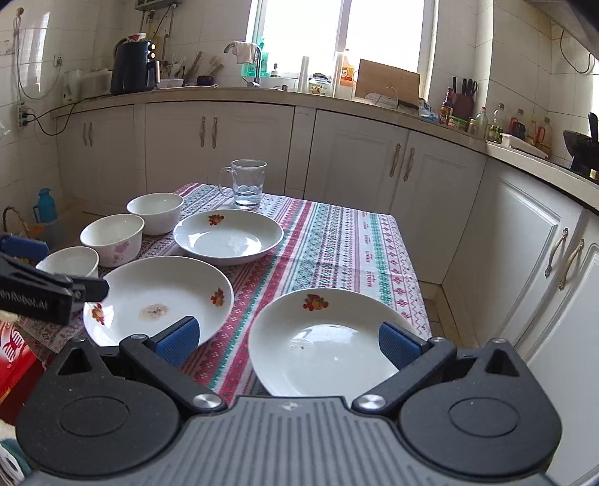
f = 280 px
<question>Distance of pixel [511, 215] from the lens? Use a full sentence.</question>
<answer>The camera sees pixel [511, 215] at a depth of 28.6 in.</answer>
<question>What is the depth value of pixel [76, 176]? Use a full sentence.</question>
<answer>Along the camera's viewing axis, pixel [76, 176] is 53.6 in out.</answer>
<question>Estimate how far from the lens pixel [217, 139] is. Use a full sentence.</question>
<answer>The camera sees pixel [217, 139] at a depth of 44.5 in.</answer>
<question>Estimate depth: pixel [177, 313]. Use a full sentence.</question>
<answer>Looking through the camera, pixel [177, 313] is about 12.2 in away.</answer>
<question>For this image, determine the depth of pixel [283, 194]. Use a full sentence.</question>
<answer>The camera is separated from pixel [283, 194] by 47.4 in.</answer>
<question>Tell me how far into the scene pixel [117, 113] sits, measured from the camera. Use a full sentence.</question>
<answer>The depth of pixel [117, 113] is 44.1 in.</answer>
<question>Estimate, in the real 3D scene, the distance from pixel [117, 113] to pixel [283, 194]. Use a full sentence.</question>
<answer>As the crow flies, pixel [117, 113] to pixel [283, 194] is 39.6 in.</answer>
